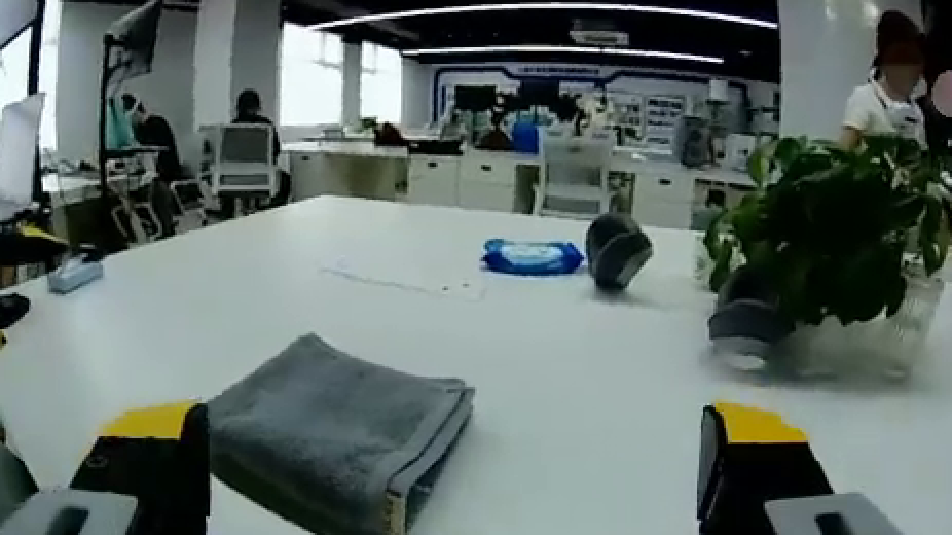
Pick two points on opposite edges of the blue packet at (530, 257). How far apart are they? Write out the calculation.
Physical span ≈ 17.6 cm
Endpoints: (483, 256), (582, 260)
Apparent span = √((582 - 483)² + (260 - 256)²) = 99 px
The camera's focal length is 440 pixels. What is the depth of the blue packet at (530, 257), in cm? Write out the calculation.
Distance from the camera = focal length · physical span / apparent span = 440 · 17.6 / 99 = 78.2 cm
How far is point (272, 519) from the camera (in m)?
0.227
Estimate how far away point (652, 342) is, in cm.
48.5
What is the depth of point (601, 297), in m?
0.632
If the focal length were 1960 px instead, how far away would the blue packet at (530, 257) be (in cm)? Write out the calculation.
Distance from the camera = focal length · physical span / apparent span = 1960 · 17.6 / 99 = 348.4 cm
